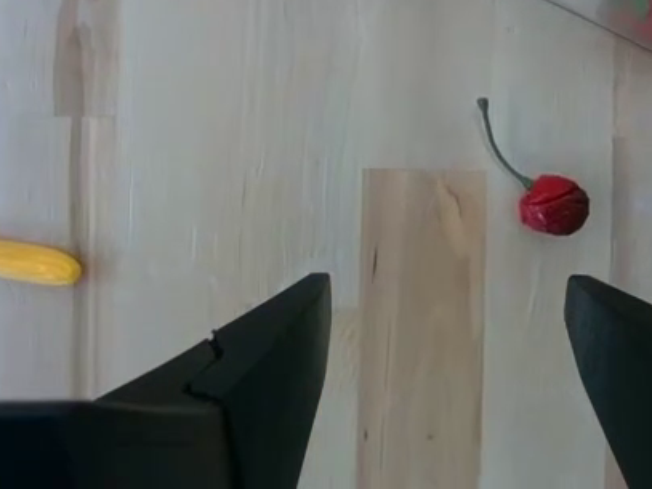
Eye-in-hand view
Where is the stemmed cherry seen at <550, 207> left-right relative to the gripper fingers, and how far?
right 37 mm
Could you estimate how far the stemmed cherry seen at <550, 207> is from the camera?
166 mm
